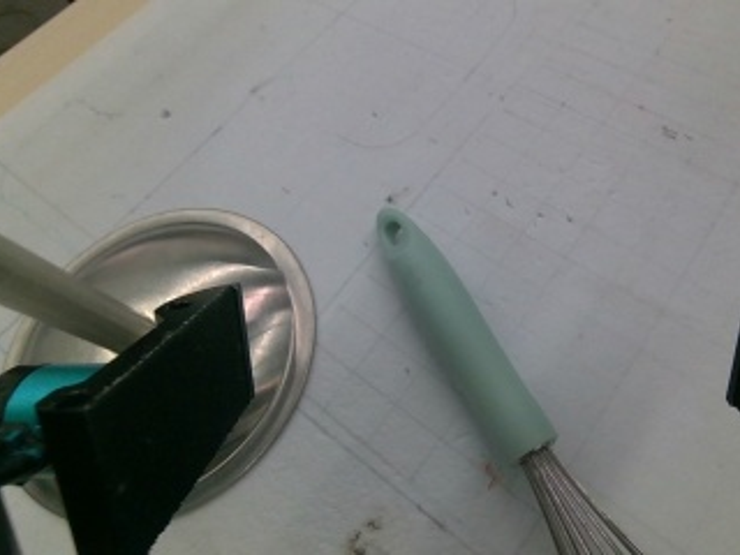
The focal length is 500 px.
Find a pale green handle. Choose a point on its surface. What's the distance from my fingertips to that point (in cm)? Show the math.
Where the fingertips would meet: pixel (485, 305), depth ≈ 11.2 cm
Pale green handle: pixel (465, 348), depth ≈ 19.1 cm
Forward = object depth - fingertip depth = 19.1 - 11.2 = 7.9 cm
Right of the fingertips ≈ 0.0 cm
Down from the fingertips ≈ 2.1 cm
Distance = sqrt(forward^2 + right^2 + down^2) = sqrt(7.9^2 + 0.0^2 + 2.1^2) = 8.2 cm
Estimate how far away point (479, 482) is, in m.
0.19
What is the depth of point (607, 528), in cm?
17.2
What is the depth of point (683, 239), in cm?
22.4
